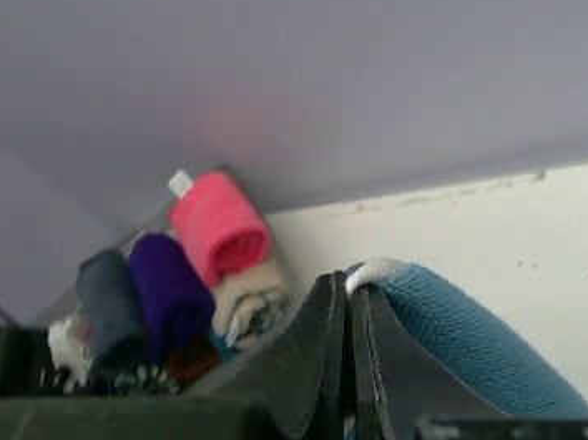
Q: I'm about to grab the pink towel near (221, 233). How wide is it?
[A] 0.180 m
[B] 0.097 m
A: B
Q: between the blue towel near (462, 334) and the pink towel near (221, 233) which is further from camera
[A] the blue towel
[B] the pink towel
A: B
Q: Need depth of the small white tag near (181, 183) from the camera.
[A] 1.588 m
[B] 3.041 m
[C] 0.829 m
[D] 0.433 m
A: C
